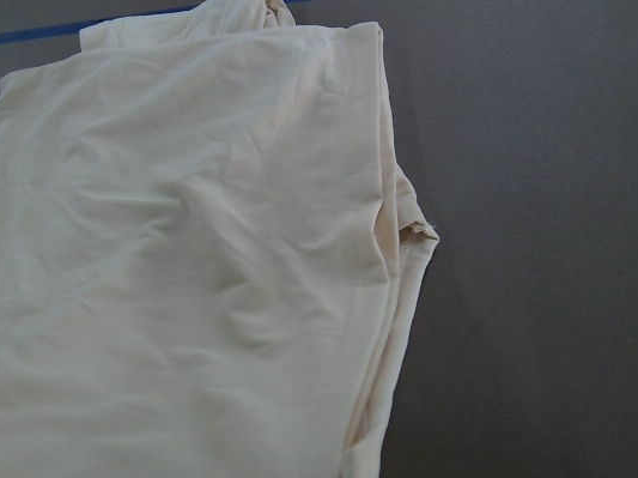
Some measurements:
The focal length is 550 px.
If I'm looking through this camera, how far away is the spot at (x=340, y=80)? It's roughly 33.8 cm from the lens.
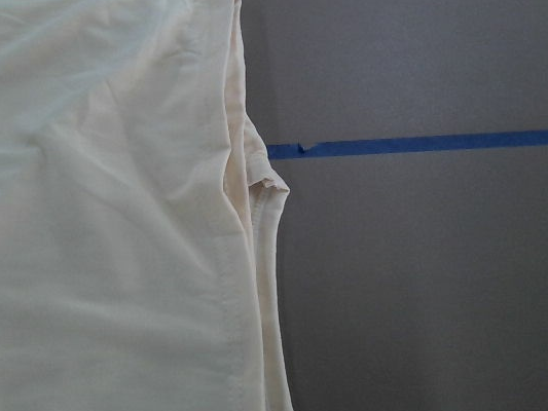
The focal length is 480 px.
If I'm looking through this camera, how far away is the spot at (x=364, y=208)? It's roughly 28.0 cm from the lens.
